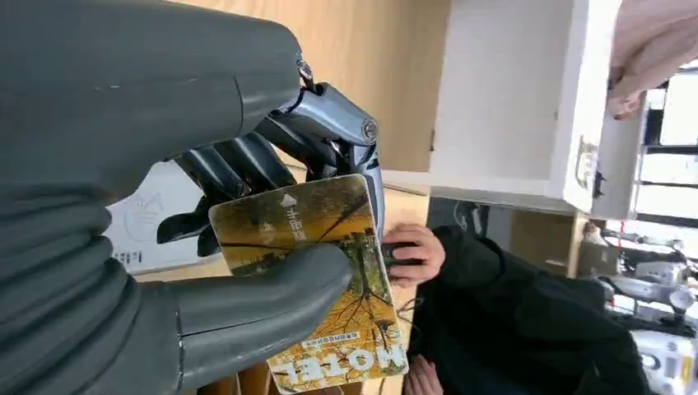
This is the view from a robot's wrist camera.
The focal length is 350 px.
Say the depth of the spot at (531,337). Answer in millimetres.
Around 707 millimeters.

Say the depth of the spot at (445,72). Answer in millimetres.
Around 571 millimeters.

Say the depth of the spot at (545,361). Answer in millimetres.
Around 680 millimeters.

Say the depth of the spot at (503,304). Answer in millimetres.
Around 740 millimeters.

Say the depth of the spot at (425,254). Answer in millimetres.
Around 574 millimeters.

